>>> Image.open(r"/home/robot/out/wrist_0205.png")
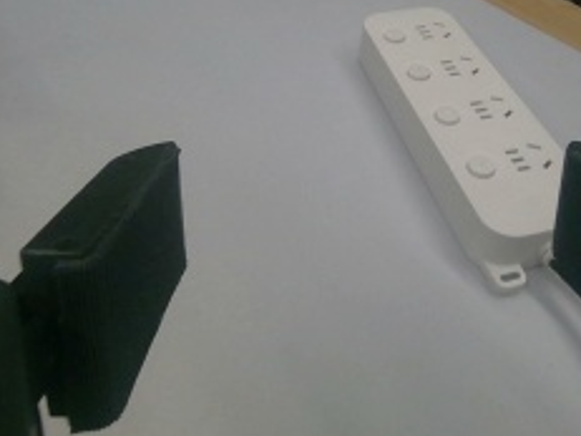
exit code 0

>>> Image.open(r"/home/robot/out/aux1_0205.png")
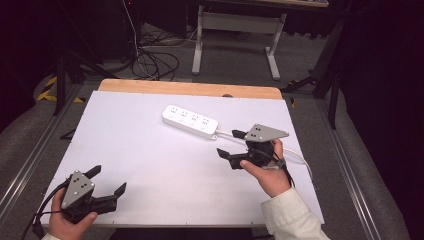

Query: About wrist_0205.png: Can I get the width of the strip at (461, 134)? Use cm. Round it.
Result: around 7 centimeters
